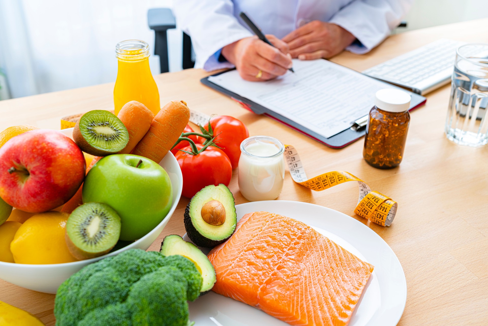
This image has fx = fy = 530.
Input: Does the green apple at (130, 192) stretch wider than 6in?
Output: No
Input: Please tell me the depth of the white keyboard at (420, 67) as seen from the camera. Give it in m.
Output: 0.871m from the camera.
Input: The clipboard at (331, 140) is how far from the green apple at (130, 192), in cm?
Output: I get 31.3cm.
